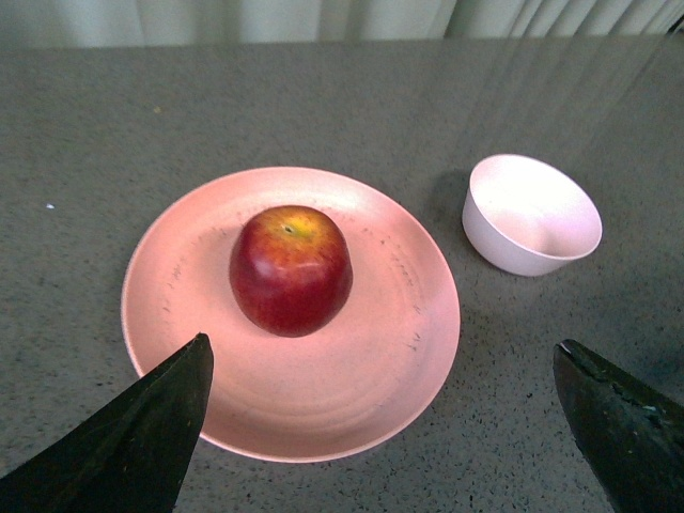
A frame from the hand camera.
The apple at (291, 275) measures 7.3cm across.
